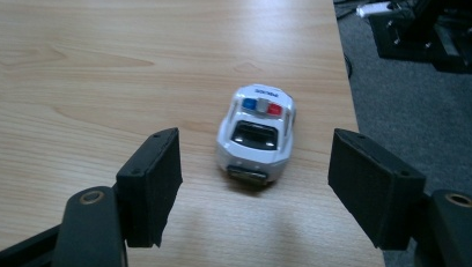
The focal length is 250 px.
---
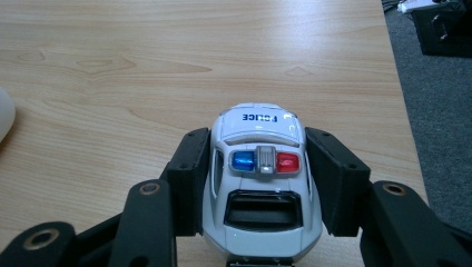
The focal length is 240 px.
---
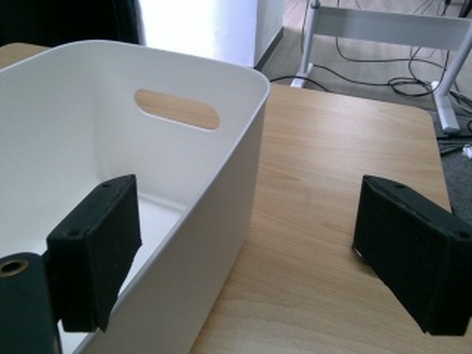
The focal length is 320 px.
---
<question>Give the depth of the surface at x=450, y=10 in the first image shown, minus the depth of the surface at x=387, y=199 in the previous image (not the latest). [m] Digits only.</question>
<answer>1.252</answer>
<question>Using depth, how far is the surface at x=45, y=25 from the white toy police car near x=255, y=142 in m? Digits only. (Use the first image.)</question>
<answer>0.222</answer>
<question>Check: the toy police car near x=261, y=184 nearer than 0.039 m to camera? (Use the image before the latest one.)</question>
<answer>nope</answer>
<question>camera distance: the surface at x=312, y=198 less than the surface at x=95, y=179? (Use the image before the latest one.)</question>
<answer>yep</answer>
